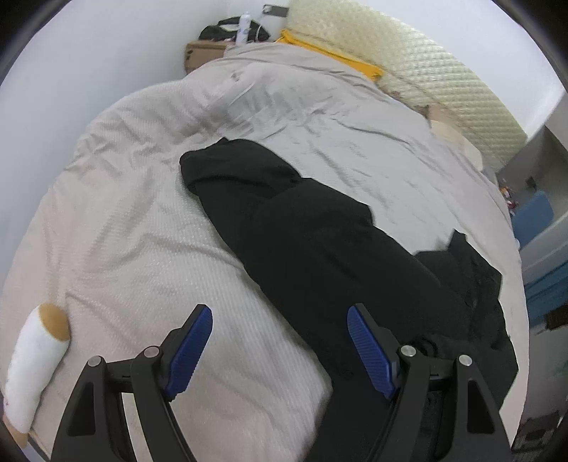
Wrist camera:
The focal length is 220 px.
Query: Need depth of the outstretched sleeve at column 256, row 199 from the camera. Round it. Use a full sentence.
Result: Seen from the camera, the outstretched sleeve at column 256, row 199 lies at a depth of 29 centimetres.
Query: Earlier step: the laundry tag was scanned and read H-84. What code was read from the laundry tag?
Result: H-84
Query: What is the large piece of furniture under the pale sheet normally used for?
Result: Sleeping or resting
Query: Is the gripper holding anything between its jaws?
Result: No, the jaws are open with nothing gripped between them.
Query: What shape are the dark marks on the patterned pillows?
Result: Round dots
